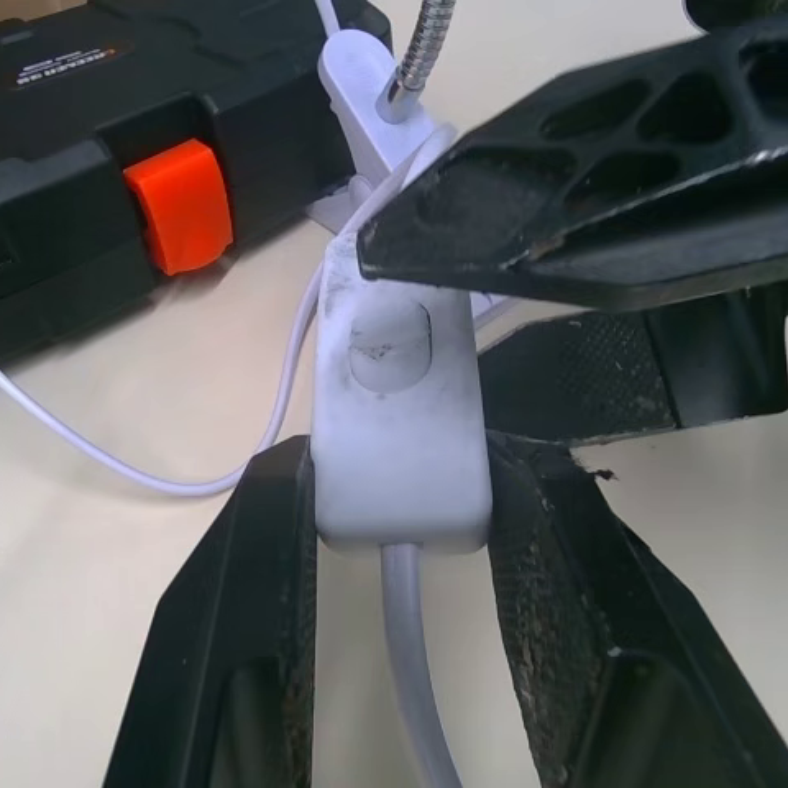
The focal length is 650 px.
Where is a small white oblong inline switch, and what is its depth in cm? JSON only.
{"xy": [389, 343], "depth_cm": 9.1}
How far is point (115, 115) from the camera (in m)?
0.197
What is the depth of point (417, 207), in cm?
8.4
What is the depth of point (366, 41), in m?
0.221
